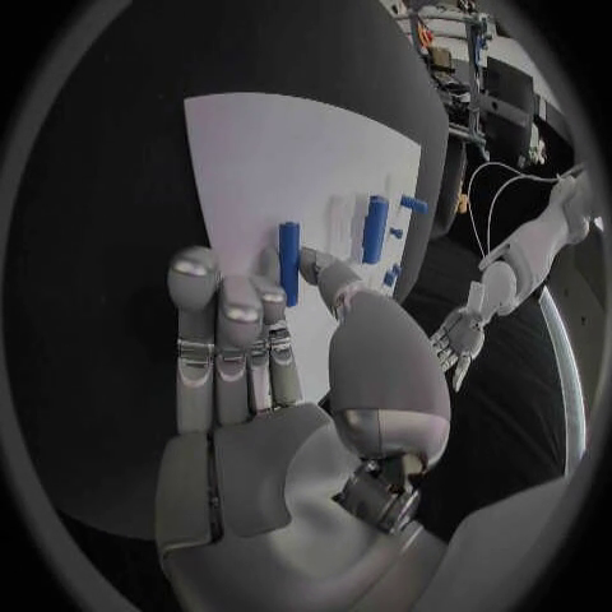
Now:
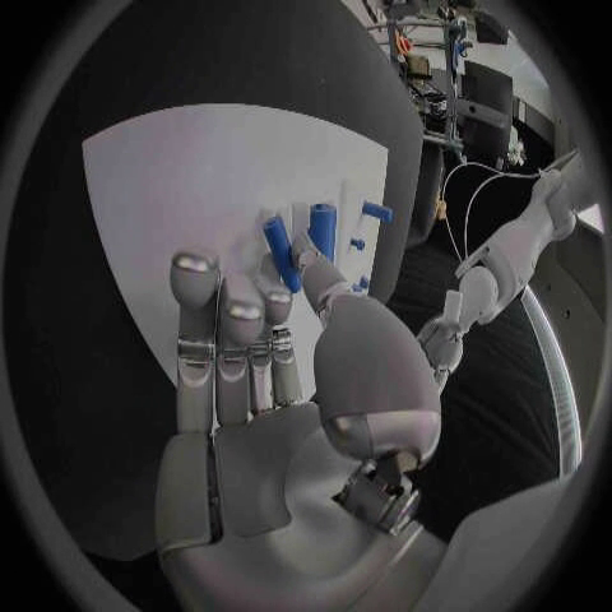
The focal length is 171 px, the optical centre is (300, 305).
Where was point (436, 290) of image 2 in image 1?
[456, 284]
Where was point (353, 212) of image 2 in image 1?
[394, 203]
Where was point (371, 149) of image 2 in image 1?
[404, 145]
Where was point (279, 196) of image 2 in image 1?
[343, 186]
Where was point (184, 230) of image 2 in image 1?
[271, 204]
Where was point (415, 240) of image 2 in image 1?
[437, 232]
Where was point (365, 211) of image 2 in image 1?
[402, 203]
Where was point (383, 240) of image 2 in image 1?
[413, 231]
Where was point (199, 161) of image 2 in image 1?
[287, 145]
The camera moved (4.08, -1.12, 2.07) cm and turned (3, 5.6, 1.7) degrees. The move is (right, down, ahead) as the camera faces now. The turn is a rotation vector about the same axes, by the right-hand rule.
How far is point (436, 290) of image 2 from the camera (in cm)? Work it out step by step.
Match in image 1: (456, 284)
Lens distortion: too large to triangulate
Estimated depth ≈ 150.0 cm
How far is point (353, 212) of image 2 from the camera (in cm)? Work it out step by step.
Match in image 1: (394, 203)
Lens distortion: too large to triangulate
Estimated depth ≈ 21.4 cm
